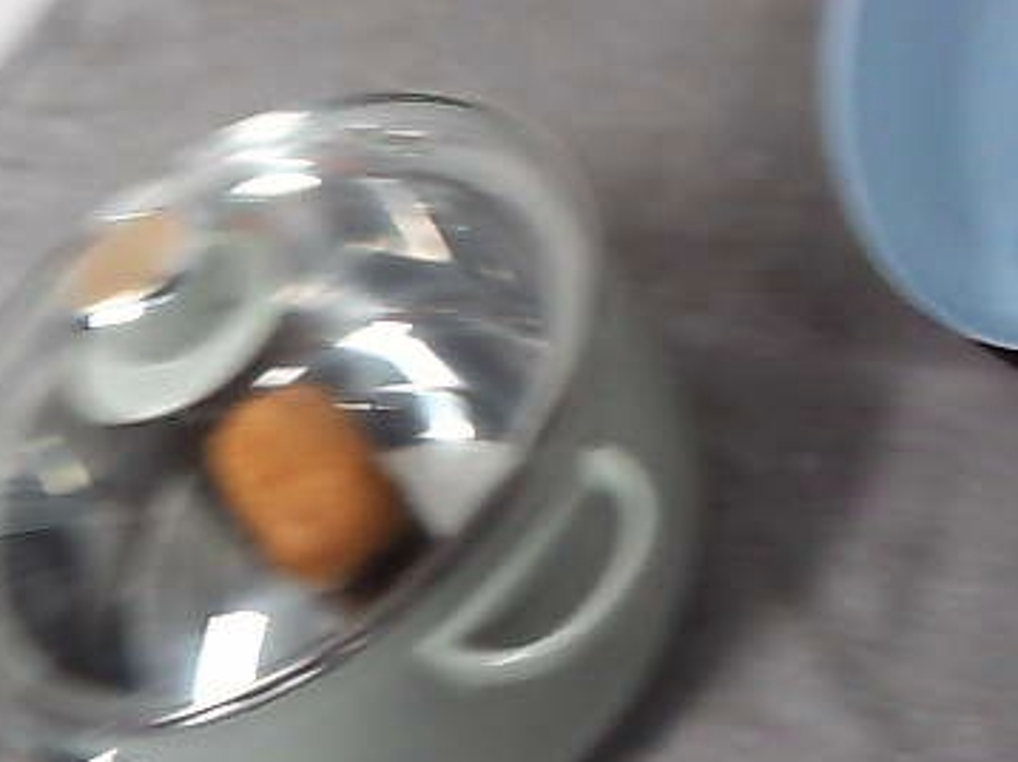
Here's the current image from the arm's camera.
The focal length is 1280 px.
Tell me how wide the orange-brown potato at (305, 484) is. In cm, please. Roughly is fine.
5
